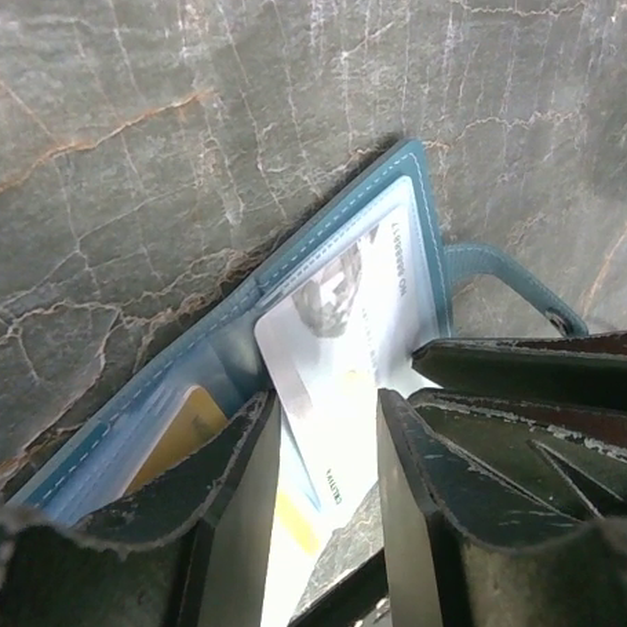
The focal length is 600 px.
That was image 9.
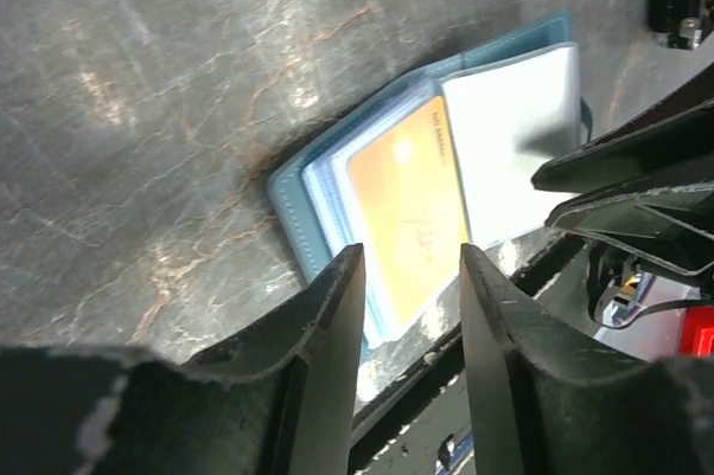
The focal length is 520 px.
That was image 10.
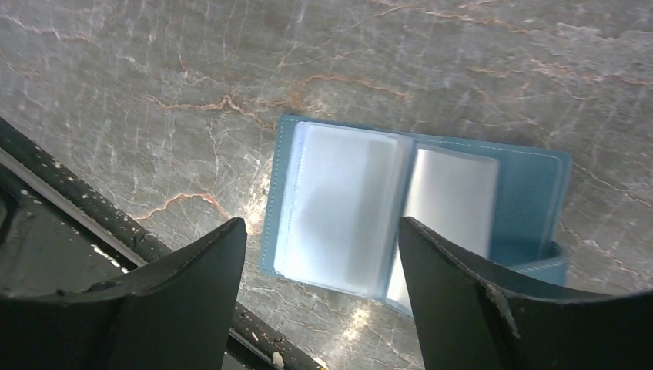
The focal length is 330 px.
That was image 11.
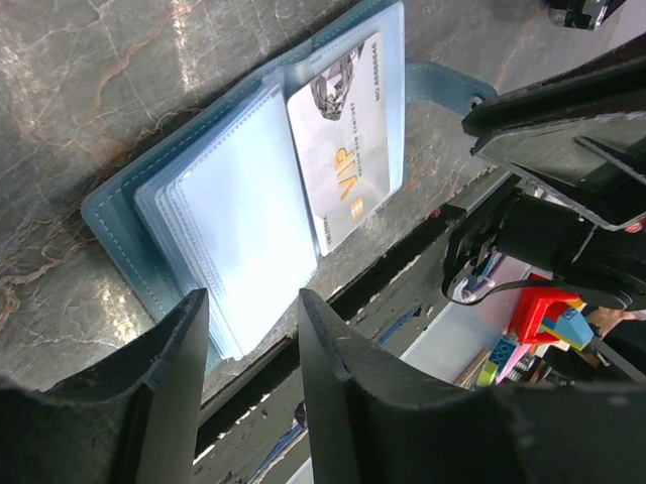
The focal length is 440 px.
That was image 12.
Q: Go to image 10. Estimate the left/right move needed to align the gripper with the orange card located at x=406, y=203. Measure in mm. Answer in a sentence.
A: It's 3 mm to the left.
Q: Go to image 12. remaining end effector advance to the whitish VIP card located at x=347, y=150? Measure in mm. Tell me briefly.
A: Around 67 mm forward.
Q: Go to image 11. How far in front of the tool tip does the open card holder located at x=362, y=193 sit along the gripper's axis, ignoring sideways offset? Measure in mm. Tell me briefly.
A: 37 mm more.
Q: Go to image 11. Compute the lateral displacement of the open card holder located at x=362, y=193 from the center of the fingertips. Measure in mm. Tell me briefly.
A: Roughly 23 mm to the right.
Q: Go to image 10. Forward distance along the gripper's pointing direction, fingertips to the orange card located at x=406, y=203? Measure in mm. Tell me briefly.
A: About 46 mm, forward only.
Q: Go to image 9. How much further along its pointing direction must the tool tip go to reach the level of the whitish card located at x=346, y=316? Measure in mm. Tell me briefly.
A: About 20 mm, forward only.
